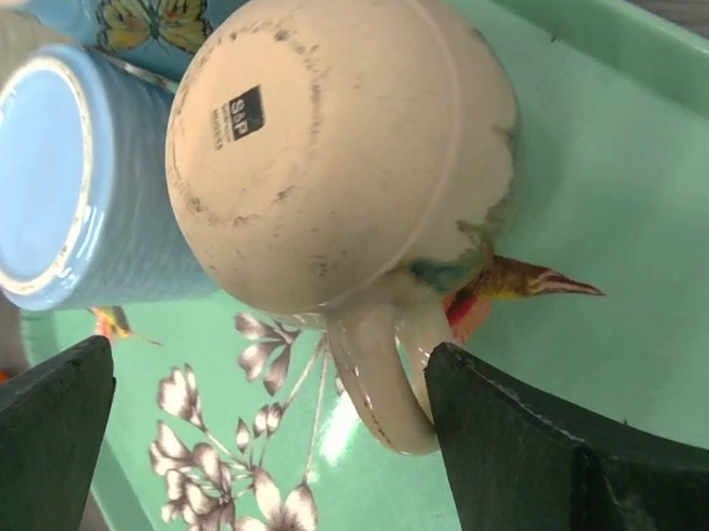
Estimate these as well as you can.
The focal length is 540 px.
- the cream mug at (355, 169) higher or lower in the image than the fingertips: Higher
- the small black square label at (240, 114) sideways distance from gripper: Left by 6 mm
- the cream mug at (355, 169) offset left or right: Right by 19 mm
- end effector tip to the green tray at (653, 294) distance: 111 mm
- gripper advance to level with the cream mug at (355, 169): 10 mm
